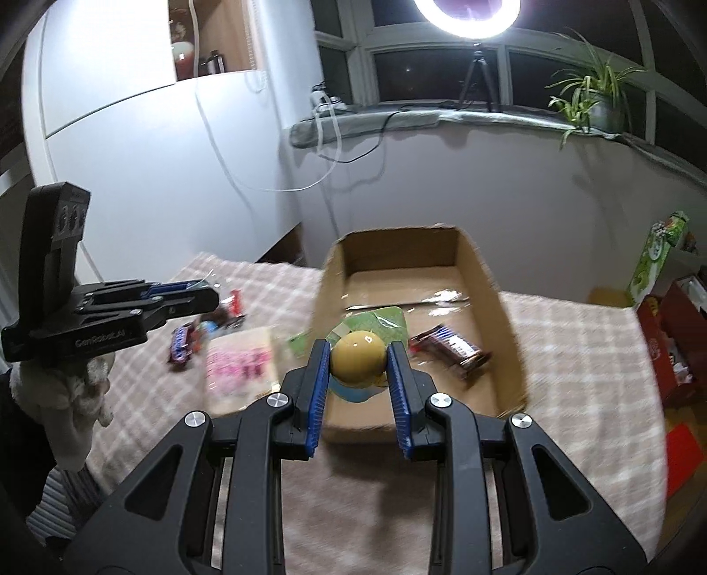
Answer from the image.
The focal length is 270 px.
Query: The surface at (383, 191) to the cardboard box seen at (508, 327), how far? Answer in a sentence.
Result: The distance is about 57 cm.
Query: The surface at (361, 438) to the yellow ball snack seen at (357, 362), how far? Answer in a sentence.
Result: The distance is about 10 cm.
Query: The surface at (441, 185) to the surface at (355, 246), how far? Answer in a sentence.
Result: The distance is about 38 cm.
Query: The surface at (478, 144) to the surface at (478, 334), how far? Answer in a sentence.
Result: The distance is about 47 cm.
